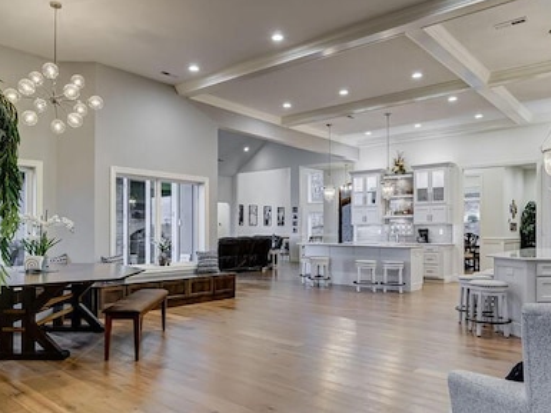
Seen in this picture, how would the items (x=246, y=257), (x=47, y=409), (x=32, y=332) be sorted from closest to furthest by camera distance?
(x=47, y=409) < (x=32, y=332) < (x=246, y=257)

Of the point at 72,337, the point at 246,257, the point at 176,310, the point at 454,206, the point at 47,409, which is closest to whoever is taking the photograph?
the point at 47,409

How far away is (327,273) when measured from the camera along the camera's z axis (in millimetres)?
9580

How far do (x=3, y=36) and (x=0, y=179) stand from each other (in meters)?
4.51

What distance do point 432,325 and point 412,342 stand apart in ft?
3.33

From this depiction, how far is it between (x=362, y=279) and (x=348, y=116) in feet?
11.1

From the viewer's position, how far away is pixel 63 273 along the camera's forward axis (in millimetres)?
4490

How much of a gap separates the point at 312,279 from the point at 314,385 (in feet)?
20.5

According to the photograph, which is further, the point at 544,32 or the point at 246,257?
the point at 246,257

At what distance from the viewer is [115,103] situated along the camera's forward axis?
6872 millimetres

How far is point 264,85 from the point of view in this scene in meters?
7.77

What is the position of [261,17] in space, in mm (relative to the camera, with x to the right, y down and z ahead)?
(-165, -2134, 5272)

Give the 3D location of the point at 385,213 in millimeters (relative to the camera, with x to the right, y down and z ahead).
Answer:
(2838, 204, 11786)

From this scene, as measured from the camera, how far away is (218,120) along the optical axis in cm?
867

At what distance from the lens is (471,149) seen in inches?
424

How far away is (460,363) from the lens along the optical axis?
13.1ft

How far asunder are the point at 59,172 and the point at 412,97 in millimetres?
5916

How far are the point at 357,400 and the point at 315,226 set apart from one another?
1223 cm

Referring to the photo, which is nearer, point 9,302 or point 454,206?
point 9,302

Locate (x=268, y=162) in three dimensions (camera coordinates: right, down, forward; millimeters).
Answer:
(-249, -1481, 15518)

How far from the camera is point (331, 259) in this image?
978cm

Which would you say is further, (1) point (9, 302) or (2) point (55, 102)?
(2) point (55, 102)

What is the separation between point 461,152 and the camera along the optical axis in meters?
10.9
